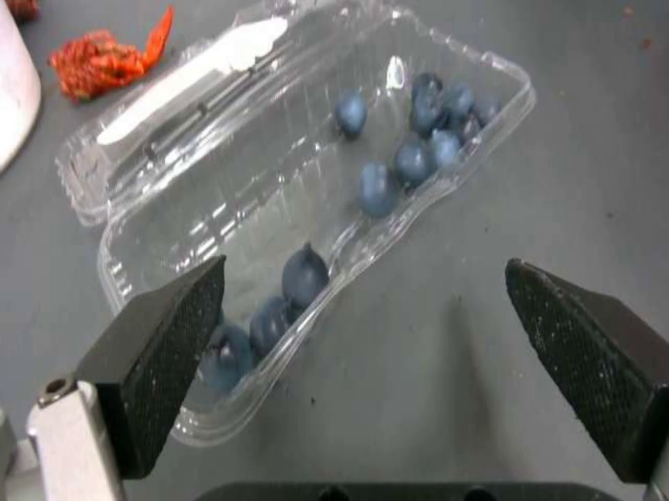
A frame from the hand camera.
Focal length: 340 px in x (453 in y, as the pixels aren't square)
(1) For the log: distance between the surface at (647,245) and the surface at (358,143)? I need it in m. Round it. Reply in plain English.
Solution: Best guess: 0.15 m.
(2) Looking at this photo, what's the depth of the surface at (272,248)? I need it in m. Round it. Reply in plain English.
Solution: About 0.17 m.
(3) What's the range from the camera to the surface at (358,143)? I need it in m. Round it. Reply in plain English.
Solution: Its depth is about 0.20 m.
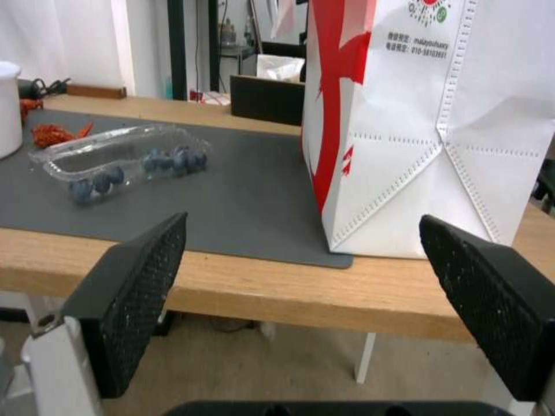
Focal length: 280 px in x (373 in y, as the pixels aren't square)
(4) For the log: distance between the surface at (477,95) and the surface at (277,386)? I need it in m. Round it. Reply in plain English.
Solution: Best guess: 1.00 m.
(5) Looking at this photo, what's the depth of the surface at (477,95)? I need it in m. Round it. Reply in plain English.
Solution: About 0.25 m.
(6) What's the range from the camera to the surface at (396,125)? I need it in m. Round it. Reply in plain English.
Solution: Its depth is about 0.25 m.
